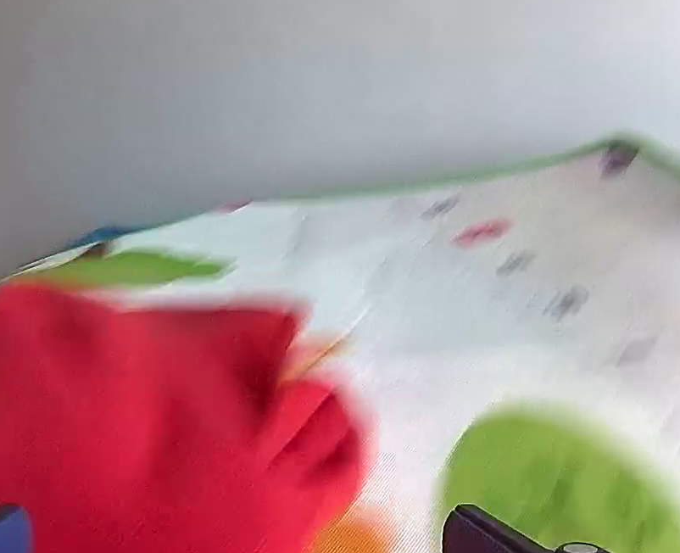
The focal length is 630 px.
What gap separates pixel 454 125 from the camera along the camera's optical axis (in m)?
0.891

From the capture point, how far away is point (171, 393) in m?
0.247

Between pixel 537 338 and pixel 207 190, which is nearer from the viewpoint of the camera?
pixel 537 338

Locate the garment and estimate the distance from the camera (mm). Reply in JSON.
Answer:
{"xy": [125, 466], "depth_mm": 214}

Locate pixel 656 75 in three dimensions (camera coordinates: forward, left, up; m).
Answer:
(0.769, -0.444, 0.287)

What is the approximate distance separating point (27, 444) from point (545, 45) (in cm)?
81.6

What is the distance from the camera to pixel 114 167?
1.075 m

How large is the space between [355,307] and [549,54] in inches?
19.40

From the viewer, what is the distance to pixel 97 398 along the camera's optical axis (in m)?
0.230

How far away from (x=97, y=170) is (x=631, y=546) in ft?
3.464

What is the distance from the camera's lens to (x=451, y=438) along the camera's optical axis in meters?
0.352

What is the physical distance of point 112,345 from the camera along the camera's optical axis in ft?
0.842

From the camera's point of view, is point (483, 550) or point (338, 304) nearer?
point (483, 550)

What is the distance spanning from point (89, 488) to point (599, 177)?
0.689 metres

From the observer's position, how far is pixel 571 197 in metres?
0.714

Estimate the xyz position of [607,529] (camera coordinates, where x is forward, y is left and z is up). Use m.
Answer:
(0.288, -0.143, -0.124)

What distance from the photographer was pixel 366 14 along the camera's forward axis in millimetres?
854

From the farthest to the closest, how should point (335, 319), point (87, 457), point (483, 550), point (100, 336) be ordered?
point (335, 319) → point (100, 336) → point (87, 457) → point (483, 550)

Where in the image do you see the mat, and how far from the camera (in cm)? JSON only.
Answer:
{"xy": [566, 331], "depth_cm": 49.0}
